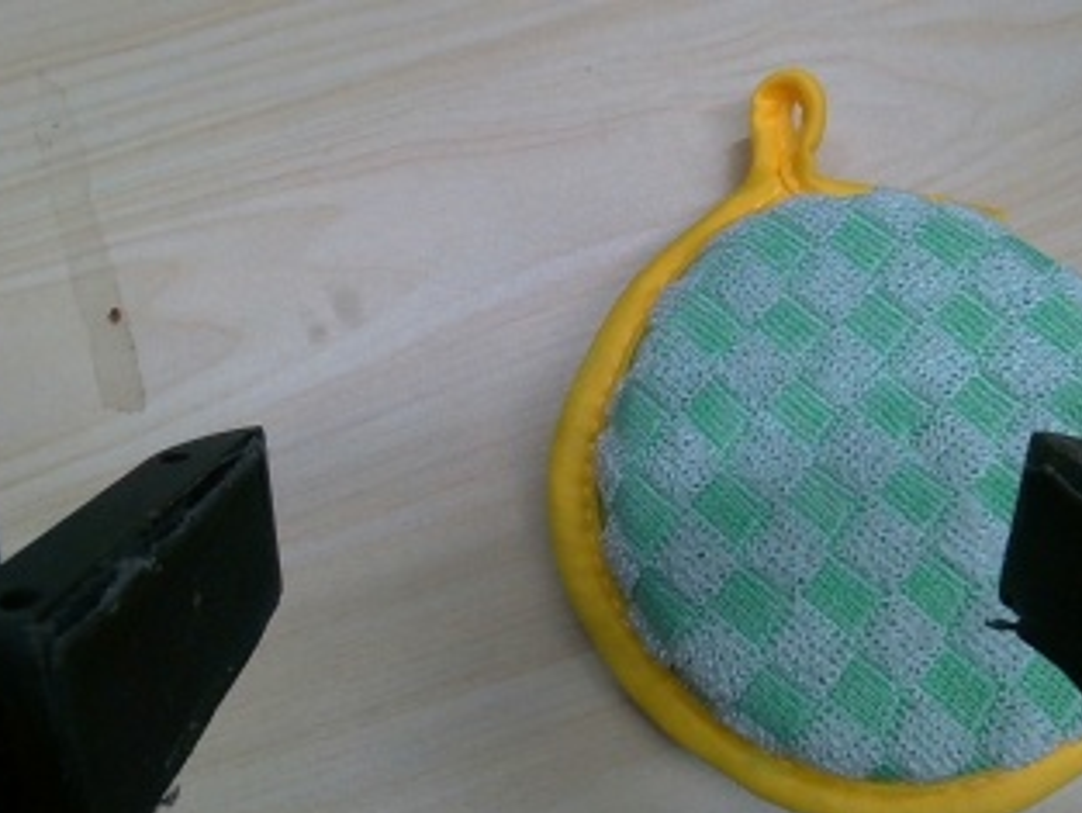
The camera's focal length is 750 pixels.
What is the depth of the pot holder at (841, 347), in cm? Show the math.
Physical size ≈ 12.4 cm
Edges: (709, 758), (1043, 257)
Size in the image = √((1043 - 709)² + (758 - 257)²) = 602 px
Depth = focal length × physical size / size in the image = 750 × 12.4 / 602 = 15.4 cm
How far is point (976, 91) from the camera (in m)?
0.184
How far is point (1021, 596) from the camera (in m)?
0.090
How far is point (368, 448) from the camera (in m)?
0.166
